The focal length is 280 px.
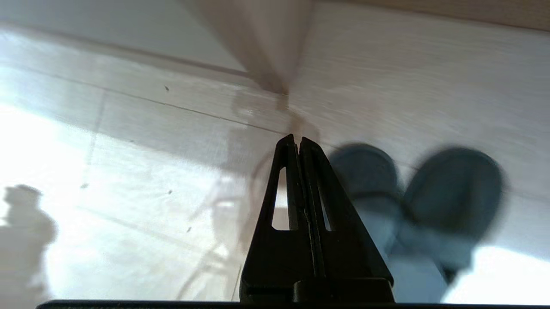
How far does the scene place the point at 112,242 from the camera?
0.431m

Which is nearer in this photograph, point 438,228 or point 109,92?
point 438,228

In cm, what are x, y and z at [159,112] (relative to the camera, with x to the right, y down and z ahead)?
(-17.6, -6.3, 41.8)

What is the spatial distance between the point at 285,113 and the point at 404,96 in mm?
155

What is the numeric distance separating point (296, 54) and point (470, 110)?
0.761 feet

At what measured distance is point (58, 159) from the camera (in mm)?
451

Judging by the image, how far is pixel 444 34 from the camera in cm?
34.2

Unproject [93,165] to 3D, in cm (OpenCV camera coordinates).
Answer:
(-29.2, 1.9, 43.9)

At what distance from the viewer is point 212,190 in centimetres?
40.2

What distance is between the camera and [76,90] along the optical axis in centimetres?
44.5

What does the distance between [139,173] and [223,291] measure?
0.216 m

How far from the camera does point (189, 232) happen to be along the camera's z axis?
40.8cm

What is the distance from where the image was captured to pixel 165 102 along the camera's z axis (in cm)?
41.6

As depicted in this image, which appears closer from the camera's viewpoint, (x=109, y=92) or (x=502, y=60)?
(x=502, y=60)

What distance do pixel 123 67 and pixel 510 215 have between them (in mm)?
573

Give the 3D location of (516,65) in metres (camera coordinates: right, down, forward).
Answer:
(0.289, -0.107, 0.329)

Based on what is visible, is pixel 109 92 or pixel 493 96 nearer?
pixel 493 96

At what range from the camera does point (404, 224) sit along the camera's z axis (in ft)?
1.123

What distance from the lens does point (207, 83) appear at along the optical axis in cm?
40.4

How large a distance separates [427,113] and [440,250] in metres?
0.172

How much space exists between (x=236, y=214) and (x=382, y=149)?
21.9 centimetres
